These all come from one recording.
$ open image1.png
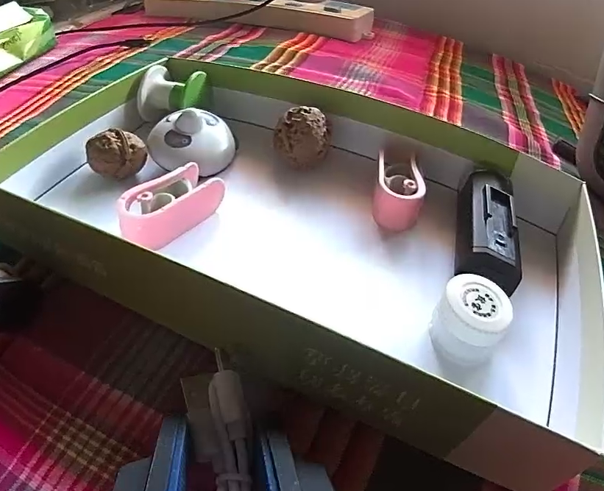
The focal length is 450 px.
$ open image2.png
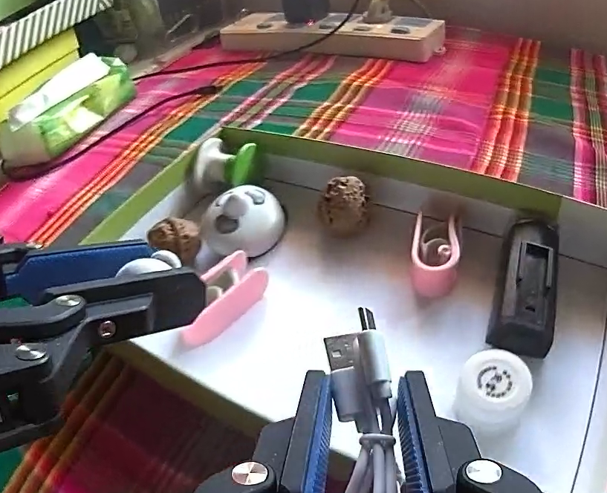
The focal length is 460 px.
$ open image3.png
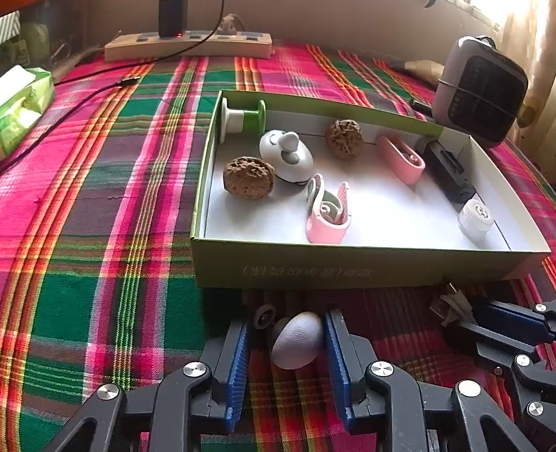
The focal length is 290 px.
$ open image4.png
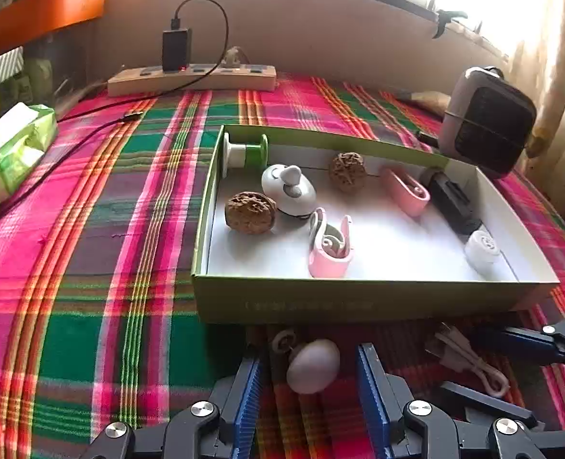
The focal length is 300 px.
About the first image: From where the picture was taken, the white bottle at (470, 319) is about 14.0 cm away.
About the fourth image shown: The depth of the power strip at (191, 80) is 37.0 cm.
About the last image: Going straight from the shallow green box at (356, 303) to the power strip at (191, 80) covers 38.5 cm.
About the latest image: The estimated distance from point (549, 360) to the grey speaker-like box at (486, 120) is 28.5 cm.
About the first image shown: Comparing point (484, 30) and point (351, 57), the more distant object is point (484, 30).
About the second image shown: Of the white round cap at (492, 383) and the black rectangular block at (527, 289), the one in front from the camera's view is the white round cap.
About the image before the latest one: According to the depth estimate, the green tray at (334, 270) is 12.5 cm from the camera.
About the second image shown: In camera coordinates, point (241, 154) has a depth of 25.0 cm.
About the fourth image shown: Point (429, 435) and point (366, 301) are 7.3 cm apart.
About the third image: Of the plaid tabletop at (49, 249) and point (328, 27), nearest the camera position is the plaid tabletop at (49, 249).
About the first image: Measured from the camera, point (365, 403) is 12.1 cm away.
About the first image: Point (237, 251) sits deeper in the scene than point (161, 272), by 5.4 cm.
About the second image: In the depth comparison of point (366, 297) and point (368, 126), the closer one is point (366, 297).
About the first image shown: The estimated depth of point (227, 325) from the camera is 12.4 cm.
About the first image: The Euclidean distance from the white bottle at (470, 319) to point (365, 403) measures 4.7 cm.
